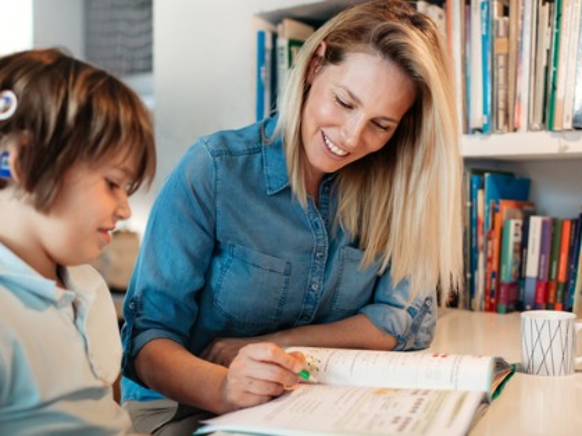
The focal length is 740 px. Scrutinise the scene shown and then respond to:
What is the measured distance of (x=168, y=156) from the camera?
176 cm

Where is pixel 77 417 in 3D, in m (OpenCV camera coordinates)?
(-0.17, 0.16, 0.57)

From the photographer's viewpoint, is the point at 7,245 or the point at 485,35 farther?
the point at 485,35

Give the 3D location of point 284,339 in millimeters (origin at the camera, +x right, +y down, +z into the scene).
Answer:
(-10, 174, 1056)

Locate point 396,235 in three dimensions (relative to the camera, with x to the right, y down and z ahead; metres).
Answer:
(0.17, 0.03, 1.17)

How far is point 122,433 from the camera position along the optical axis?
0.65 meters

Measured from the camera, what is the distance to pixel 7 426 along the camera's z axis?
519 millimetres

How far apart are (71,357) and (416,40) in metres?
0.69

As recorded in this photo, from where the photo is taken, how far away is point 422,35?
1.07m

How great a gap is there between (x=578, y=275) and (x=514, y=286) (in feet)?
0.42

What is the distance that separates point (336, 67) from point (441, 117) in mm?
176

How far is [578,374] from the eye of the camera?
1029 millimetres

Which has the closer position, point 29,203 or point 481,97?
point 29,203

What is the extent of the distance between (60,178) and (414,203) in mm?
751

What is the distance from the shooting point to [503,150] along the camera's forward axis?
4.68 feet

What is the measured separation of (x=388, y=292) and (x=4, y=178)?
77 cm

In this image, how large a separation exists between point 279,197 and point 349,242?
14 centimetres

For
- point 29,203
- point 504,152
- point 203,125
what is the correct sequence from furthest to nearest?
point 203,125, point 504,152, point 29,203

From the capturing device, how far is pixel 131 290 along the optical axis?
39.5 inches

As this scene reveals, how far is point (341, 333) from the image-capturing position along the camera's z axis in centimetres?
110

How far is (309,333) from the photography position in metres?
1.07

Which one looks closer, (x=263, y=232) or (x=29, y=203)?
(x=29, y=203)

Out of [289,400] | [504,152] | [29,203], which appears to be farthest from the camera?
[504,152]
